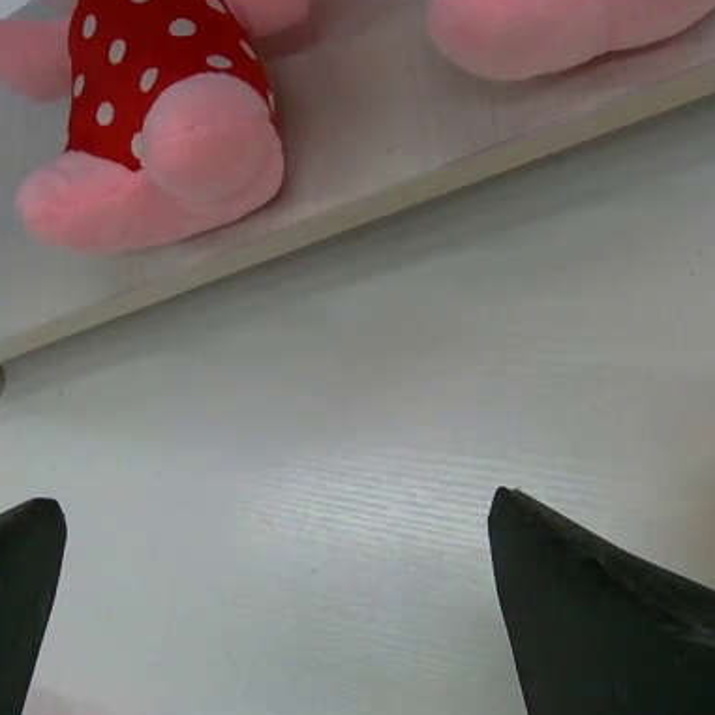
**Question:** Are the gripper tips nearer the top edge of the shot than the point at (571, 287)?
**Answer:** no

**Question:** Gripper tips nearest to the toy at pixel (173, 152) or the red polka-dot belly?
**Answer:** the toy

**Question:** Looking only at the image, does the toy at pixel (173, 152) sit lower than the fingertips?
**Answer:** no

